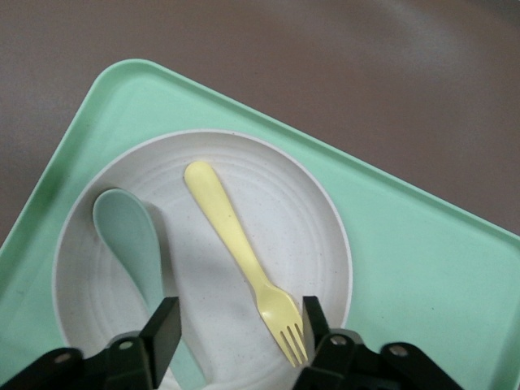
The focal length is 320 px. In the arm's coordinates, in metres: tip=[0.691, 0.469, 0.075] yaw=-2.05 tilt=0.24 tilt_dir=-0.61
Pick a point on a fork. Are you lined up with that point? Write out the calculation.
Fork: at (279, 312)
Where the gripper would land: (243, 288)
Error right in the picture ≈ 0.026 m
Error up in the picture ≈ -0.017 m
Picture right, in the arm's axes = (cos(yaw), sin(yaw)) = (cos(-2.05), sin(-2.05)) = (-0.461, -0.887)
Picture up, in the arm's axes = (-sin(yaw), cos(yaw)) = (0.887, -0.461)
Move = error right × picture right + error up × picture up = 0.026 × (-0.461, -0.887) + (-0.017) × (0.887, -0.461) = (-0.027, -0.015) m
Target = tip + move = (0.691, 0.469) + (-0.027, -0.015) = (0.664, 0.454) m
Length of the move = √((-0.027)² + (-0.015)²) = 0.031 m
Lined up (within 0.02 m)? 0.031 ≥ 0.02, so no
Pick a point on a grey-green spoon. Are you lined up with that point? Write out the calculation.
Grey-green spoon: at (123, 223)
Where the gripper would land: (243, 288)
Error right in the picture ≈ -0.080 m
Error up in the picture ≈ 0.048 m
Picture right, in the arm's axes = (cos(yaw), sin(yaw)) = (cos(-2.05), sin(-2.05)) = (-0.461, -0.887)
Picture up, in the arm's axes = (-sin(yaw), cos(yaw)) = (0.887, -0.461)
Move = error right × picture right + error up × picture up = -0.080 × (-0.461, -0.887) + 0.048 × (0.887, -0.461) = (0.079, 0.049) m
Target = tip + move = (0.691, 0.469) + (0.079, 0.049) = (0.770, 0.518) m
Length of the move = √(0.079² + 0.049²) = 0.093 m
Lined up (within 0.02 m)? 0.093 ≥ 0.02, so no
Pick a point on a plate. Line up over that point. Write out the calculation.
Plate: at (289, 218)
Where the gripper would land: (243, 288)
Error right in the picture ≈ 0.036 m
Error up in the picture ≈ 0.050 m
Picture right, in the arm's axes = (cos(yaw), sin(yaw)) = (cos(-2.05), sin(-2.05)) = (-0.461, -0.887)
Picture up, in the arm's axes = (-sin(yaw), cos(yaw)) = (0.887, -0.461)
Move = error right × picture right + error up × picture up = 0.036 × (-0.461, -0.887) + 0.050 × (0.887, -0.461) = (0.028, -0.055) m
Target = tip + move = (0.691, 0.469) + (0.028, -0.055) = (0.719, 0.414) m
Length of the move = √(0.028² + (-0.055)²) = 0.062 m
Lined up to begin with (within 0.02 m)? 0.062 ≥ 0.02, so no
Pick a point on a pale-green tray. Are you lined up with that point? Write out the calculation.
Pale-green tray: at (437, 270)
Where the gripper would land: (243, 288)
Error right in the picture ≈ 0.151 m
Error up in the picture ≈ 0.009 m
Picture right, in the arm's axes = (cos(yaw), sin(yaw)) = (cos(-2.05), sin(-2.05)) = (-0.461, -0.887)
Picture up, in the arm's axes = (-sin(yaw), cos(yaw)) = (0.887, -0.461)
Move = error right × picture right + error up × picture up = 0.151 × (-0.461, -0.887) + 0.009 × (0.887, -0.461) = (-0.062, -0.138) m
Target = tip + move = (0.691, 0.469) + (-0.062, -0.138) = (0.629, 0.331) m
Length of the move = √((-0.062)² + (-0.138)²) = 0.151 m
Lined up (within 0.02 m)? 0.151 ≥ 0.02, so no
